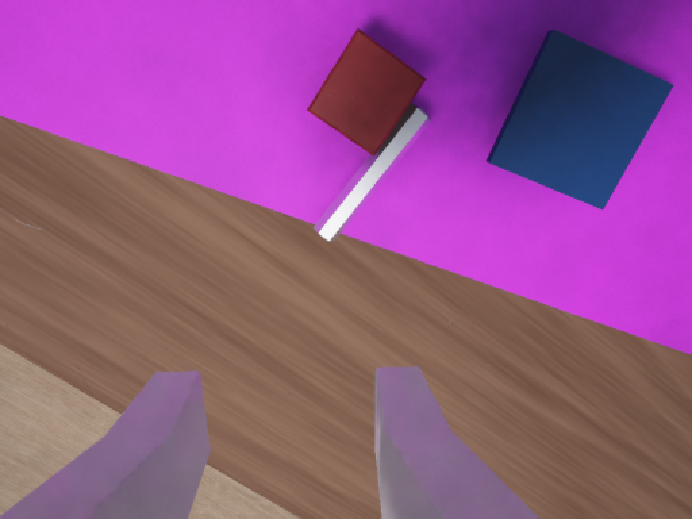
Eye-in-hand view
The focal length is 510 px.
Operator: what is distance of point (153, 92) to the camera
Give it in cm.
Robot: Around 18 cm.
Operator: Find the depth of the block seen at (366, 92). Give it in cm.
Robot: About 16 cm.
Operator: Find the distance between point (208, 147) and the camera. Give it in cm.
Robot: It's about 19 cm away.
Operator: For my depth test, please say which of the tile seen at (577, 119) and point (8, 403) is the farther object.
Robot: point (8, 403)
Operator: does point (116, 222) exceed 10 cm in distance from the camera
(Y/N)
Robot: Y
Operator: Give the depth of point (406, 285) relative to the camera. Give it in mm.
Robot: Close to 208 mm.
